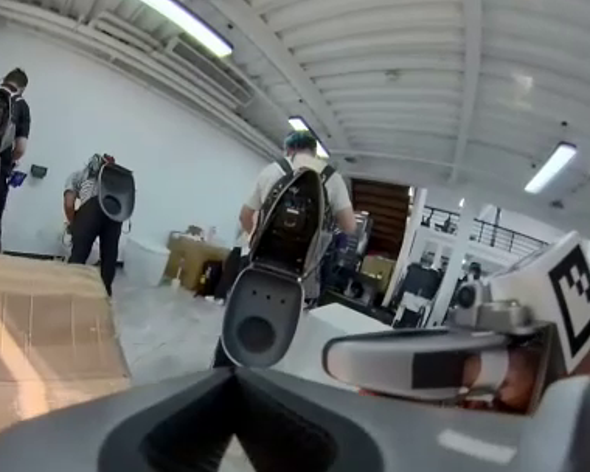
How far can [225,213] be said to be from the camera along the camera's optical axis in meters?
3.956

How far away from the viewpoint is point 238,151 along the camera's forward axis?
3.892m

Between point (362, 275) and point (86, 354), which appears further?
point (362, 275)

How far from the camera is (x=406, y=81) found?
2.181 metres

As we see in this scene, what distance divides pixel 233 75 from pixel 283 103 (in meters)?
0.836

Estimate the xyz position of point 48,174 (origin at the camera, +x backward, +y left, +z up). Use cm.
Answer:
(-156.1, 250.4, 75.1)

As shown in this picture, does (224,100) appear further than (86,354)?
Yes

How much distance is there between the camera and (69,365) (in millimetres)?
395

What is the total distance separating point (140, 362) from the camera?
1.100 meters

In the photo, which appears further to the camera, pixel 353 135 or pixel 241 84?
pixel 353 135

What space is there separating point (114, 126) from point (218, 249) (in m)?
2.052

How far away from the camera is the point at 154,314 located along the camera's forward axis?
5.775 ft

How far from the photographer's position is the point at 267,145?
3890mm

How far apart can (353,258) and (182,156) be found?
3.541m

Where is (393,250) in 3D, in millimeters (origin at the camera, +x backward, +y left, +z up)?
(-5173, -2153, -295)

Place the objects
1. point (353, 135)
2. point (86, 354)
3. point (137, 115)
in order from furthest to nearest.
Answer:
point (353, 135) > point (137, 115) > point (86, 354)

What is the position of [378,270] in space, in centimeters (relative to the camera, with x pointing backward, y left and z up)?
(-435.6, -153.6, -61.7)

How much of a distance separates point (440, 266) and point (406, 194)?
65.09 inches

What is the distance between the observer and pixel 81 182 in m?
1.295

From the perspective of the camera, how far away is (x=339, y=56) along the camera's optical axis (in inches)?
82.16

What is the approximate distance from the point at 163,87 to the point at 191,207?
1.754 meters

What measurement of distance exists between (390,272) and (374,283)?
1.312 feet

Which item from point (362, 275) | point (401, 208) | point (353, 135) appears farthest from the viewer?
point (401, 208)
